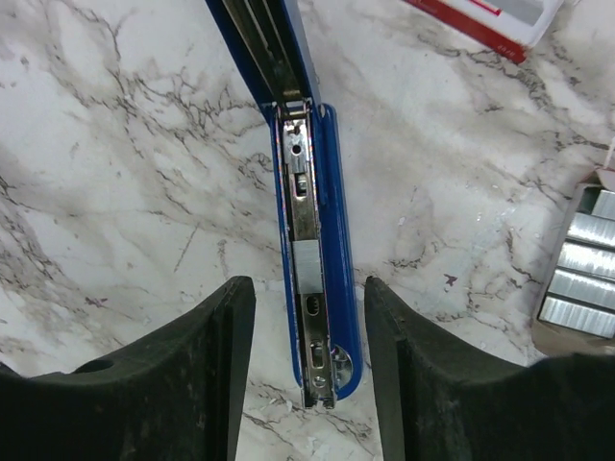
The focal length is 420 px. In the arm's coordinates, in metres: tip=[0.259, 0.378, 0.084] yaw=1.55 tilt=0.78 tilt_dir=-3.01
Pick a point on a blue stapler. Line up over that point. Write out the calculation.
Blue stapler: pixel (258, 23)
Where the gripper would land: (326, 262)
Error right in the image ≈ -0.012 m
Error up in the image ≈ 0.087 m
Image right, in the arm's axes = (cos(yaw), sin(yaw)) = (cos(1.55), sin(1.55)) = (0.021, 1.000)
Image up, in the arm's axes = (-sin(yaw), cos(yaw)) = (-1.000, 0.021)
Move = error right · image right + error up · image up = -0.012 · (0.021, 1.000) + 0.087 · (-1.000, 0.021) = (-0.087, -0.010) m
New position = tip + move = (0.259, 0.378) + (-0.087, -0.010) = (0.172, 0.368) m
Distance to move = √((-0.087)² + (-0.010)²) = 0.088 m
Lined up already (within 0.02 m)? 0.088 ≥ 0.02, so no
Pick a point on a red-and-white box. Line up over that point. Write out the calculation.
Red-and-white box: pixel (504, 23)
Where the gripper would land: (326, 262)
Error right in the image ≈ 0.076 m
Error up in the image ≈ 0.103 m
Image right, in the arm's axes = (cos(yaw), sin(yaw)) = (cos(1.55), sin(1.55)) = (0.021, 1.000)
Image up, in the arm's axes = (-sin(yaw), cos(yaw)) = (-1.000, 0.021)
Move = error right · image right + error up · image up = 0.076 · (0.021, 1.000) + 0.103 · (-1.000, 0.021) = (-0.101, 0.078) m
New position = tip + move = (0.259, 0.378) + (-0.101, 0.078) = (0.158, 0.456) m
Distance to move = √((-0.101)² + 0.078²) = 0.128 m
Lined up already (within 0.02 m)? 0.128 ≥ 0.02, so no
